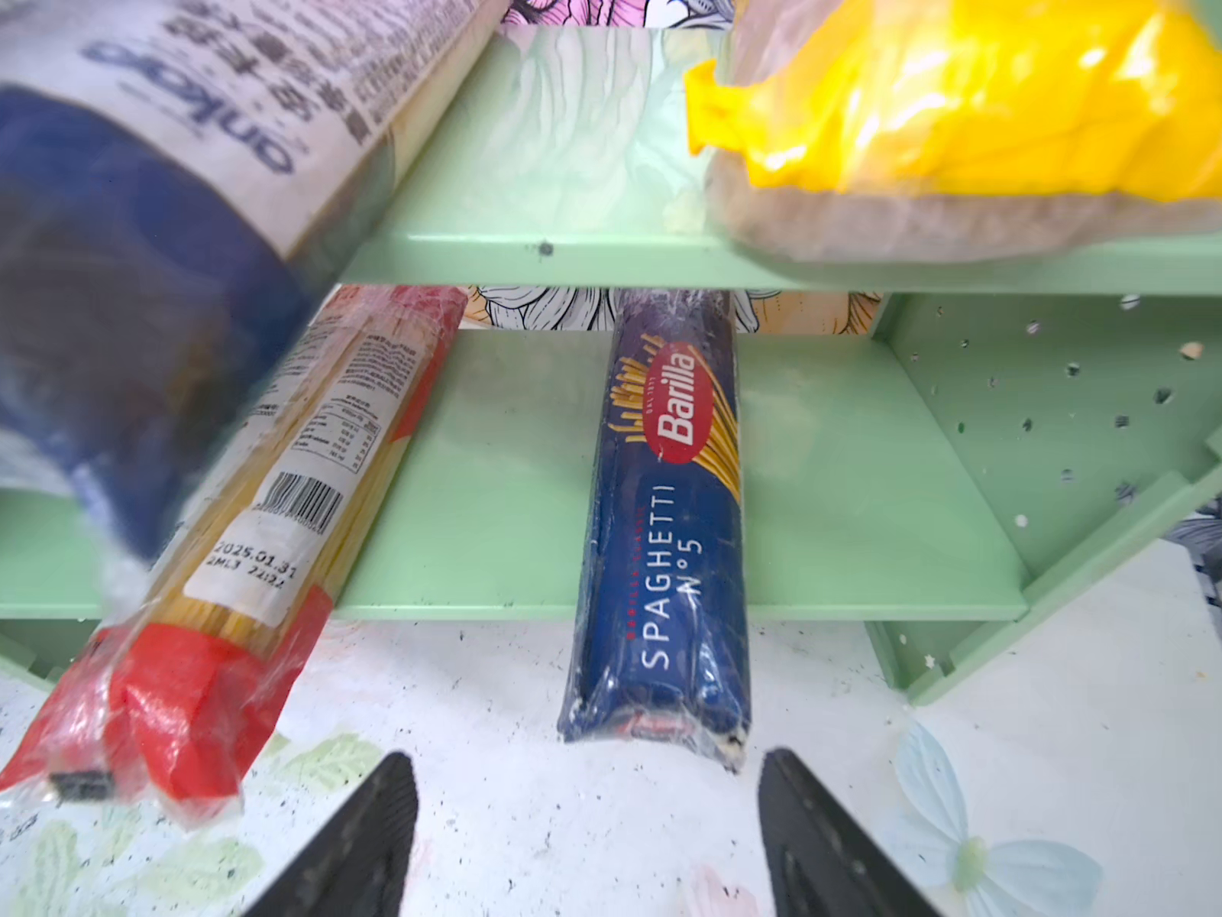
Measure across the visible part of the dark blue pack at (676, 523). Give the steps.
Real size ≈ 6.0 cm
Edges: (590, 512), (741, 533)
Size in pixels = √((741 - 590)² + (533 - 512)²) = 152 px
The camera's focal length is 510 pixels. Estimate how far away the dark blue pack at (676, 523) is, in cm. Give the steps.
Depth = focal length × real size / size in pixels = 510 × 6.0 / 152 = 20.1 cm
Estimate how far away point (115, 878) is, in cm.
26.4
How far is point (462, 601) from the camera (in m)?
0.224
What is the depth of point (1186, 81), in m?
0.067
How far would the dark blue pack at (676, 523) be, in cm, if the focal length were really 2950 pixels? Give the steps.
Depth = focal length × real size / size in pixels = 2950 × 6.0 / 152 = 116.4 cm
